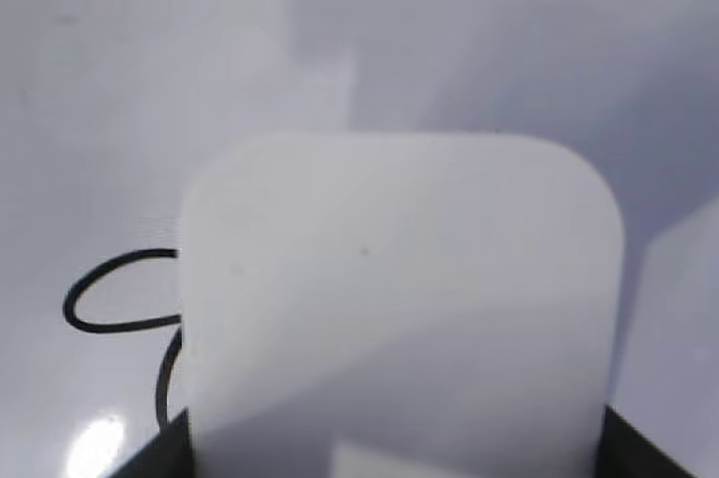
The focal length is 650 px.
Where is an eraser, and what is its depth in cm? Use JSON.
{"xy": [396, 307], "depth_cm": 9.4}
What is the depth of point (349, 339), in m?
0.095
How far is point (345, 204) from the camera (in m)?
0.090
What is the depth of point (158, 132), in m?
0.149
